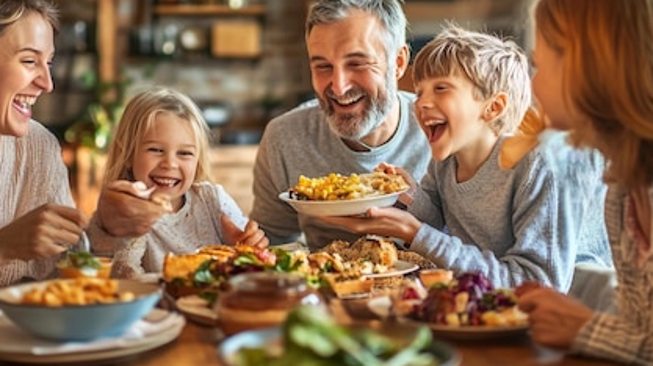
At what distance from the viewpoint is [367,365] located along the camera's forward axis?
3.84 feet

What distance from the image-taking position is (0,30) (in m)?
2.43

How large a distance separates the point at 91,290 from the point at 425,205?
131 cm

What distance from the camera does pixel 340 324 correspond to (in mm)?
1366

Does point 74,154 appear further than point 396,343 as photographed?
Yes

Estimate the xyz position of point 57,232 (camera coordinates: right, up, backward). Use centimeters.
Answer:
(-52, -10, -189)

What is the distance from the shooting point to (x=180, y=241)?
2.85m

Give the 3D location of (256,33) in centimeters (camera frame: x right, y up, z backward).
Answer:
(-56, 119, -777)

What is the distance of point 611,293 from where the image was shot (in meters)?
1.99

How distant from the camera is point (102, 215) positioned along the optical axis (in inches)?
96.3

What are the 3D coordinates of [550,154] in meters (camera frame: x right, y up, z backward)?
(0.55, 0.07, -2.43)

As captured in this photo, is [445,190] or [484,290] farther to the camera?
[445,190]

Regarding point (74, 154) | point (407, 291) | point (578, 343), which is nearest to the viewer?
point (578, 343)

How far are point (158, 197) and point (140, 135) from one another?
0.65m

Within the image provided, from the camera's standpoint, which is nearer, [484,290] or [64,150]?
[484,290]

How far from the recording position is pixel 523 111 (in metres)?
2.69

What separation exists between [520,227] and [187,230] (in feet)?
3.35

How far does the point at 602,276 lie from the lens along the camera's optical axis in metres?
2.06

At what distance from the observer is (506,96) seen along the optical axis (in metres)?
2.60

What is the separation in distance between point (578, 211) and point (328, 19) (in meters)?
1.00

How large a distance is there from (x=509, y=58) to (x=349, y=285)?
3.18 feet

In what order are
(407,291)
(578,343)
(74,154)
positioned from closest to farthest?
(578,343)
(407,291)
(74,154)

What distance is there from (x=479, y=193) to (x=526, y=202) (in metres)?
0.16
